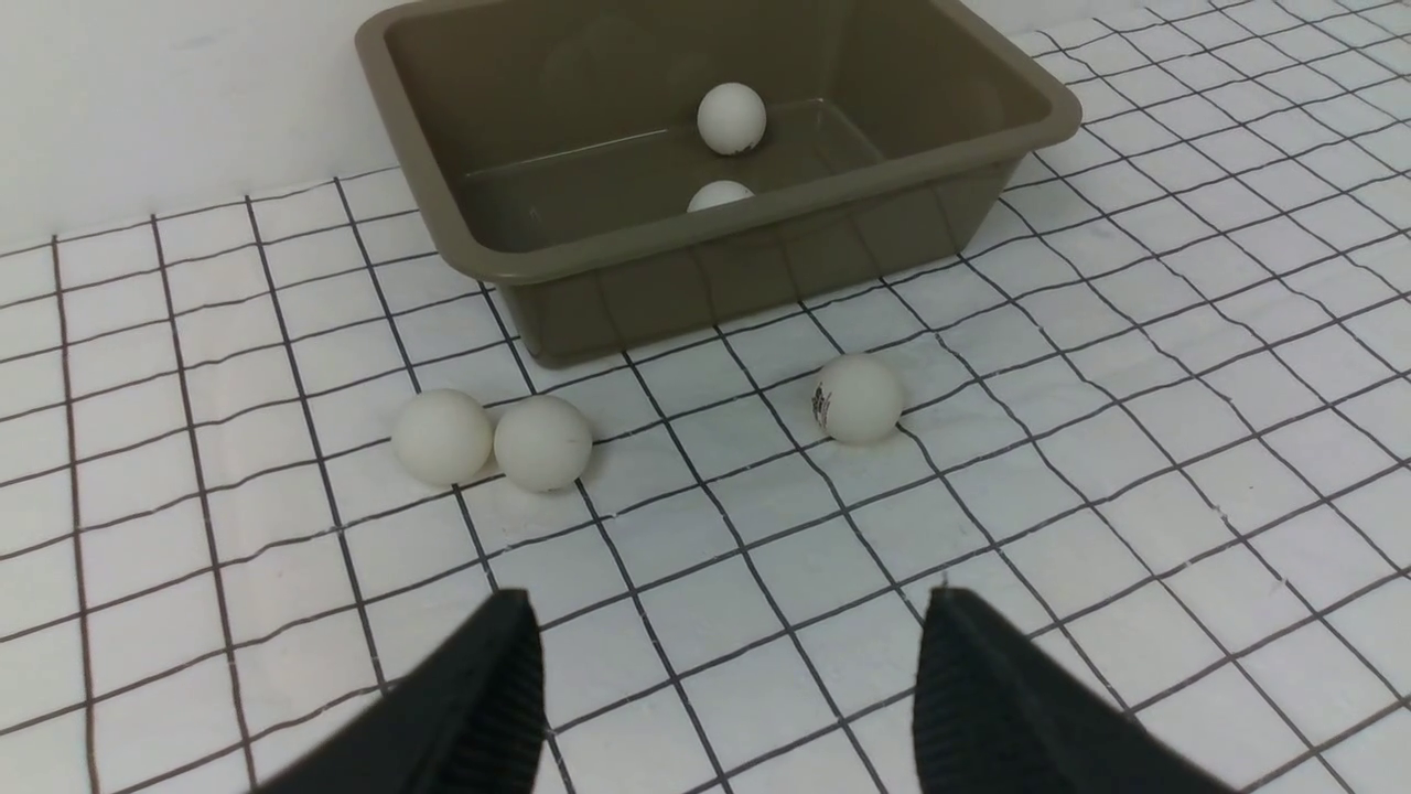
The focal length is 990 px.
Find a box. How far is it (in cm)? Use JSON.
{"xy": [536, 92], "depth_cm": 55.0}
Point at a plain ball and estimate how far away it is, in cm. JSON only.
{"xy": [443, 433], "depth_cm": 40.9}
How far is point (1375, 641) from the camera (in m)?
0.395
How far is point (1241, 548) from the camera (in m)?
0.423
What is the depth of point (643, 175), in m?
0.572
